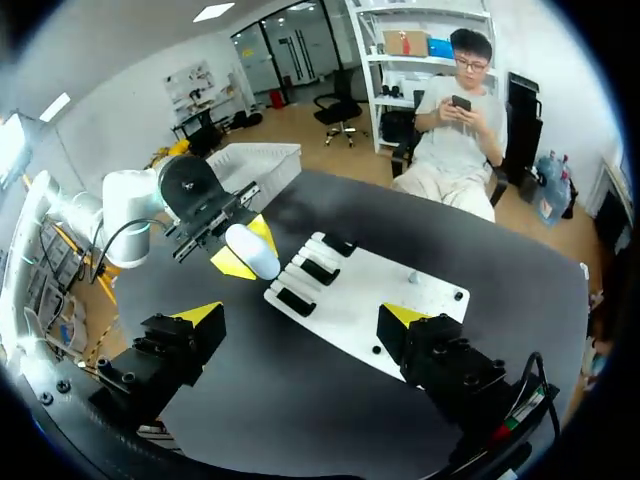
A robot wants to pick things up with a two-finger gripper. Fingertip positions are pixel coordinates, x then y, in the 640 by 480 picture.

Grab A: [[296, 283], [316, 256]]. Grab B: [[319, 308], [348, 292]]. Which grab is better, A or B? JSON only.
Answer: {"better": "A", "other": "misses"}

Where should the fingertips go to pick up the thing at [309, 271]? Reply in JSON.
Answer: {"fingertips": [[313, 287], [328, 266]]}

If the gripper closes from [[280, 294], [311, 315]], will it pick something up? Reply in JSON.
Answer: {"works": false, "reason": "finger_hits_object"}

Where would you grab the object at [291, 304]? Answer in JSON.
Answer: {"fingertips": [[291, 318], [308, 296]]}

